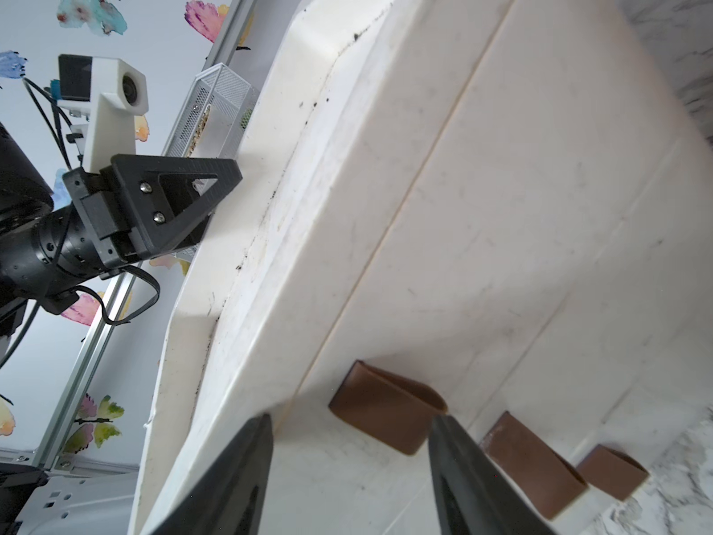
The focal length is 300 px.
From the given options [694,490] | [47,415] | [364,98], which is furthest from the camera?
[47,415]

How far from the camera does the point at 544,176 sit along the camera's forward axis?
0.09 m

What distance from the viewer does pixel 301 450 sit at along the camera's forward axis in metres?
0.10

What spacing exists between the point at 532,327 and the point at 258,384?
97mm

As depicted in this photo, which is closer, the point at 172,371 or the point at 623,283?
the point at 623,283

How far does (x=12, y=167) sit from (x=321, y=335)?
0.902 ft

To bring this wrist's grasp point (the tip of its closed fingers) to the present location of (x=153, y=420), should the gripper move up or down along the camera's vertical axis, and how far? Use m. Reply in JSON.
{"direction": "down", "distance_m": 0.038}

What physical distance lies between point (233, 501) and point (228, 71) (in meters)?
0.49

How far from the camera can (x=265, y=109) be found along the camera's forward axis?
0.24 metres

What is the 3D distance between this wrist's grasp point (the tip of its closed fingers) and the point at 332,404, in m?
0.009

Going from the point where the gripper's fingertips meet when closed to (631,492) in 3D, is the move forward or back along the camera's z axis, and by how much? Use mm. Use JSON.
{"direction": "forward", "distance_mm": 70}

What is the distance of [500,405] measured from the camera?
122 mm

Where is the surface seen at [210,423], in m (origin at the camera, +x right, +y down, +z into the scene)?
(-0.046, 0.045, 0.091)

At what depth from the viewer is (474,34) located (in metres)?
0.07

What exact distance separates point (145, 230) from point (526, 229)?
0.710ft

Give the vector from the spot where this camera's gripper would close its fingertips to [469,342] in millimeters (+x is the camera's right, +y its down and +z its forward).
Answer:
(44, -26, 11)

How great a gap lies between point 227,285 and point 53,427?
1.849 ft

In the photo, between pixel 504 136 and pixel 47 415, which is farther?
pixel 47 415

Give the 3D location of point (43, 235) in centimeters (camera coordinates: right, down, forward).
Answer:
(-22.8, -2.2, 20.5)

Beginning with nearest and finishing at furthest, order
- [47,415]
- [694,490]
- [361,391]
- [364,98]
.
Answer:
[364,98] < [361,391] < [694,490] < [47,415]

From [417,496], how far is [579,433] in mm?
81

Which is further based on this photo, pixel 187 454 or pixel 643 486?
pixel 643 486

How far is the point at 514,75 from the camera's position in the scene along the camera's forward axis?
79mm

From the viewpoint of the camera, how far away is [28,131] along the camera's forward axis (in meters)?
0.49

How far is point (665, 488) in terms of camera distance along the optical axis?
0.18 metres

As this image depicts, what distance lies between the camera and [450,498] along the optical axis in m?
0.08

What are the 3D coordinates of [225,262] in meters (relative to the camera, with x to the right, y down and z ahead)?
(-0.118, -0.004, 0.264)
